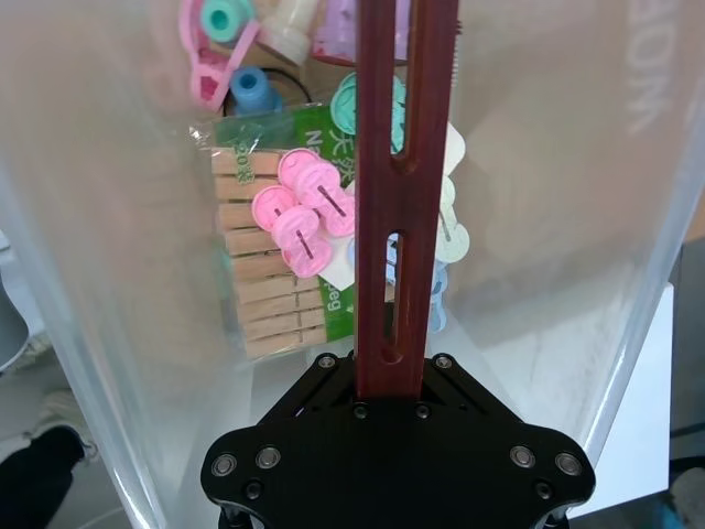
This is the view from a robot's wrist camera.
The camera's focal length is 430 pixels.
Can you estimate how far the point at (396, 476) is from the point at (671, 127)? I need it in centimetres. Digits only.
37.2
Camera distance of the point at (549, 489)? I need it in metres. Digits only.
0.103
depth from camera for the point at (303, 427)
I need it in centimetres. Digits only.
11.8
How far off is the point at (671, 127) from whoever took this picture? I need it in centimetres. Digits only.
33.7
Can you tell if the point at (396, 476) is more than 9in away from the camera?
nope
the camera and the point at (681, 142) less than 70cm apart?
yep
